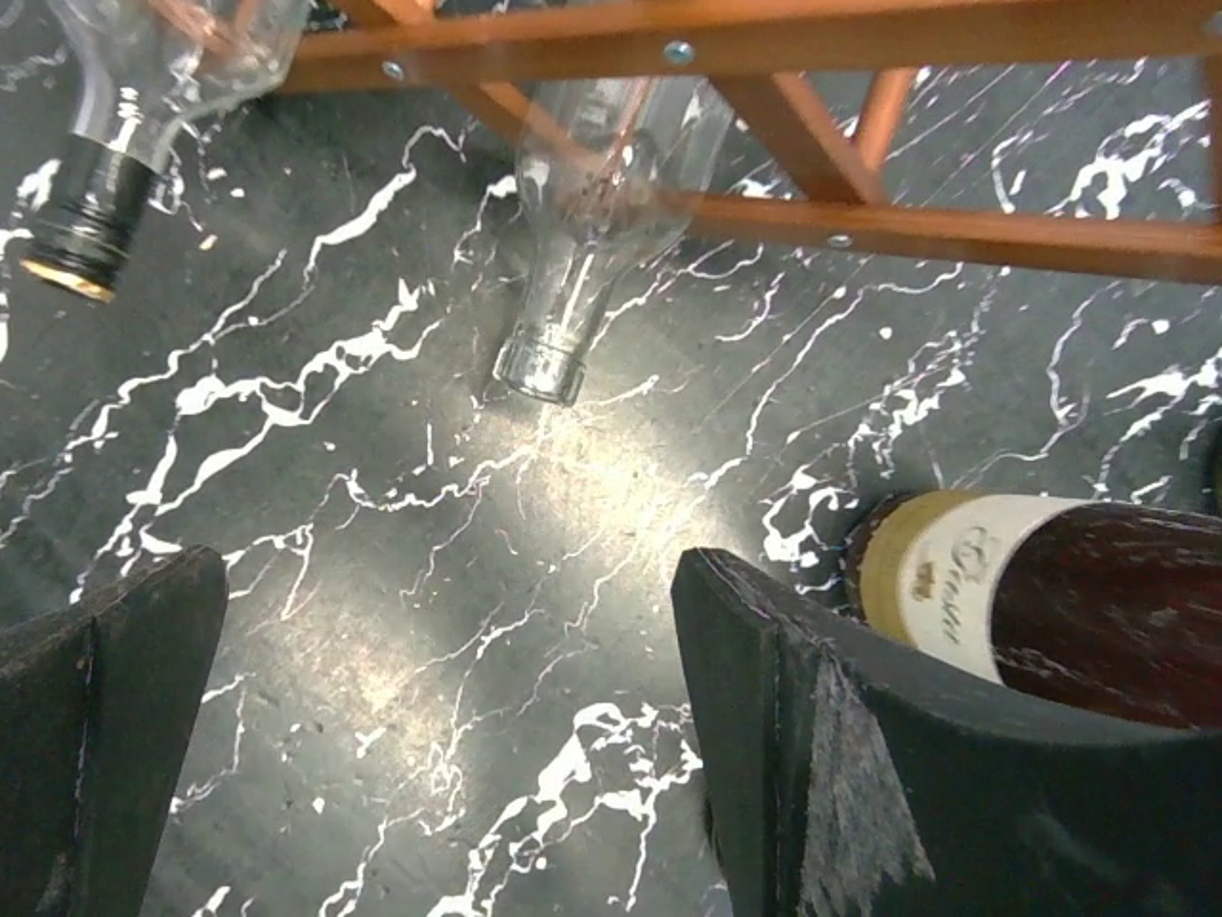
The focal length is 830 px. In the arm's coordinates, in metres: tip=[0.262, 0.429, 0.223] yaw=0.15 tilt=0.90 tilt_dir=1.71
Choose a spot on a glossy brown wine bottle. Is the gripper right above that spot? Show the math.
Glossy brown wine bottle: at (1114, 606)
Where the gripper would land: (461, 522)
Gap right in the image ≈ 0.175 m
Gap up in the image ≈ -0.018 m
Image right, in the arm's axes = (cos(yaw), sin(yaw)) = (cos(0.15), sin(0.15)) = (0.989, 0.149)
Image up, in the arm's axes = (-sin(yaw), cos(yaw)) = (-0.149, 0.989)
Move = gap right × image right + gap up × image up = 0.175 × (0.989, 0.149) + (-0.018) × (-0.149, 0.989) = (0.176, 0.008) m
Target = tip + move = (0.262, 0.429) + (0.176, 0.008) = (0.438, 0.437) m
Distance to move = √(0.176² + 0.008²) = 0.176 m
Lined up (within 0.02 m)? 0.176 ≥ 0.02, so no
